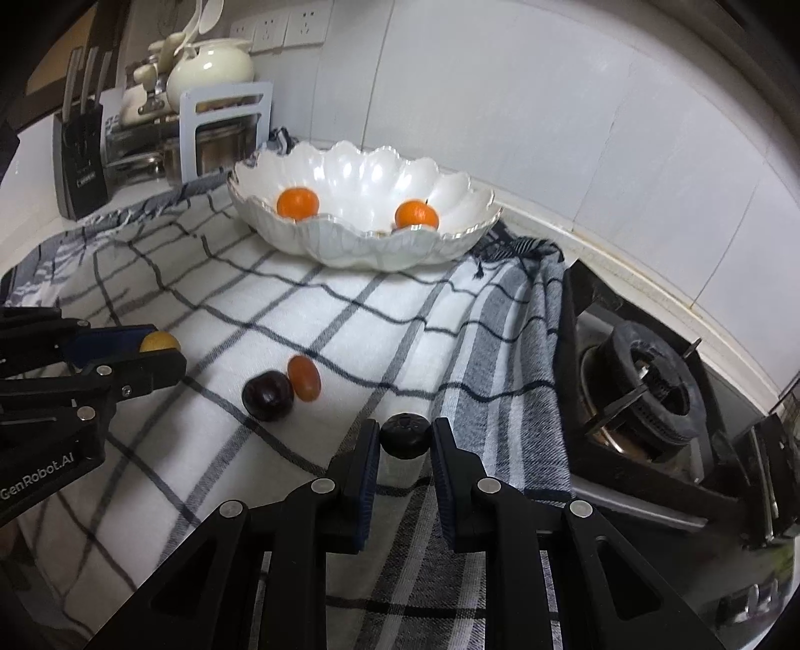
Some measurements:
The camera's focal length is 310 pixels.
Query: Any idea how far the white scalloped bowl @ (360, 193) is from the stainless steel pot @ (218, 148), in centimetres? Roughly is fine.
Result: roughly 27 centimeters
